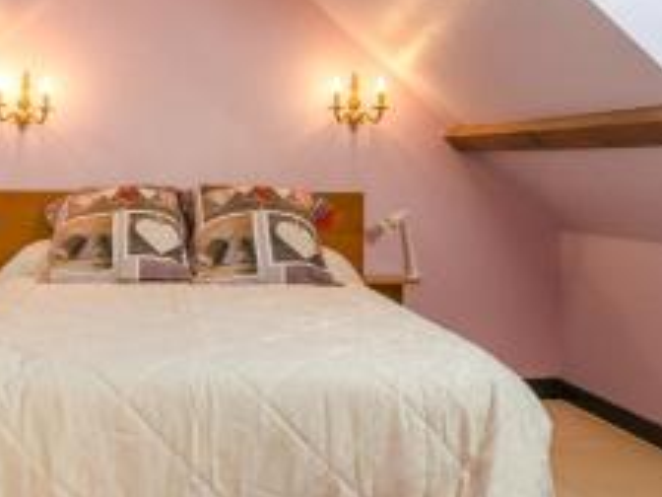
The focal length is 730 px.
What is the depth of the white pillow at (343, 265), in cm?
280.1
